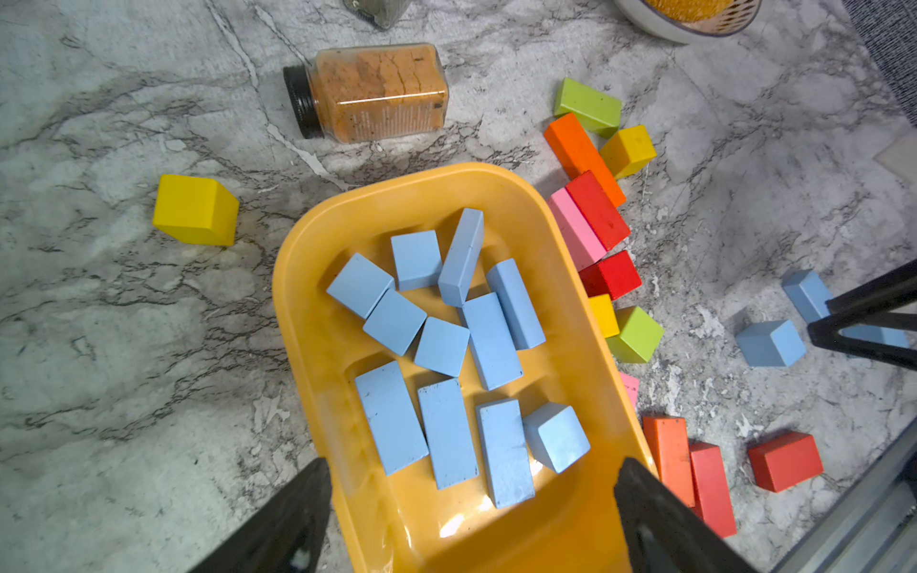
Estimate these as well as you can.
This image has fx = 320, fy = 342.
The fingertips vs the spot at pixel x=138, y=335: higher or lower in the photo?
Lower.
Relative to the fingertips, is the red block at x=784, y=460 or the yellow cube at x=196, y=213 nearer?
The yellow cube.
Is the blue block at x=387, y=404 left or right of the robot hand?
Left.
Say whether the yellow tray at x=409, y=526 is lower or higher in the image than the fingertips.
Lower.
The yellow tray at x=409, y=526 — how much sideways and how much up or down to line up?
Left 38 mm, then down 130 mm.
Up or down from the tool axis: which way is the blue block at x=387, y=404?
Down.
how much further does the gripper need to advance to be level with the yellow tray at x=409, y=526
About 57 mm.
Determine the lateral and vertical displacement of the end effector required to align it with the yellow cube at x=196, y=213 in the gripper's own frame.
Left 158 mm, then up 42 mm.
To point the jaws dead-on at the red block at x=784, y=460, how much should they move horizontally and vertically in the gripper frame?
Right 262 mm, then down 148 mm.
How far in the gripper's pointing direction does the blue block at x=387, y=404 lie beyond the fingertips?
About 88 mm.
